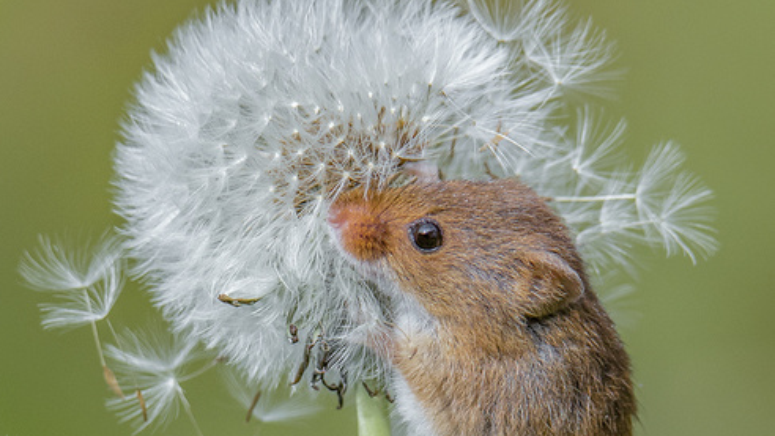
How far is the white fluffy seed cluster from me, looking through this camera? Round it.
Answer:
Approx. 19 cm.
